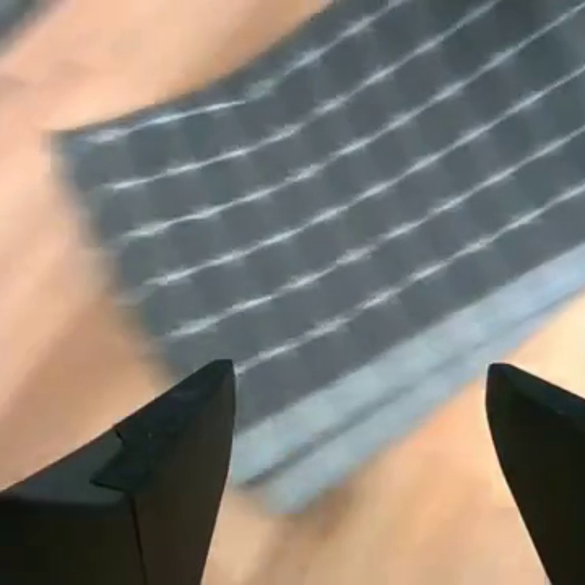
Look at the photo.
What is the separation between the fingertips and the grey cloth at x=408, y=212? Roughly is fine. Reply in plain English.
23 centimetres, roughly.

